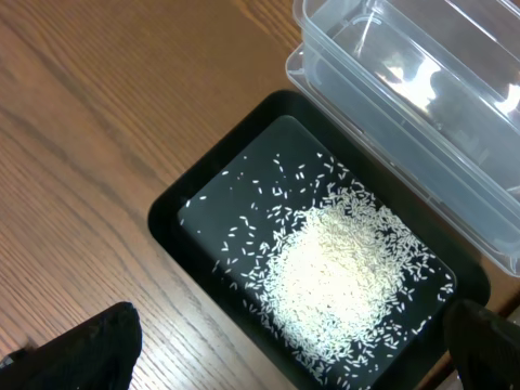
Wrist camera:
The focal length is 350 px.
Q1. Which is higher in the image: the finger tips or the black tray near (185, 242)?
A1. The black tray near (185, 242) is higher in the image.

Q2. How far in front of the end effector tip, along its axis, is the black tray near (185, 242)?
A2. 8.3 inches along the approach axis.

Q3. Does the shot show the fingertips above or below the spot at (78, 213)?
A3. The fingertips appear below the spot at (78, 213) in the shot.

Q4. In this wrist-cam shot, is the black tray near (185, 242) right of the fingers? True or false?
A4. False.

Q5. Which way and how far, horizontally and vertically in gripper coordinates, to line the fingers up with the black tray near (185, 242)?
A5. Move the gripper 4.0 inches to the left and 4.6 inches down.

